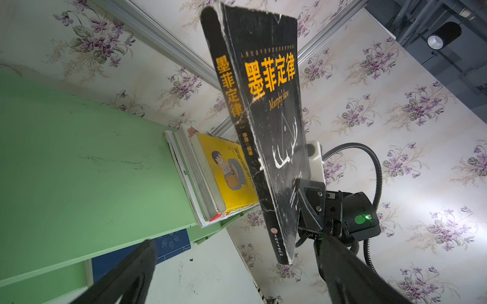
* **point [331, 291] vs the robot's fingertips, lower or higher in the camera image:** lower
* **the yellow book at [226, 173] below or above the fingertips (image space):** above
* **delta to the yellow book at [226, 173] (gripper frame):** 2.7cm to the left / 9.7cm down / 20.9cm forward
